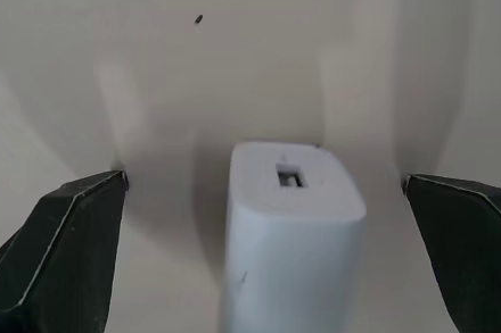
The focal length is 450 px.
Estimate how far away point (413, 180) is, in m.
0.09
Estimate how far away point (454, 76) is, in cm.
10.1
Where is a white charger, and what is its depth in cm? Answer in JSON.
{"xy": [296, 216], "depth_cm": 7.3}
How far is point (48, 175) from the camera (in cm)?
10.6
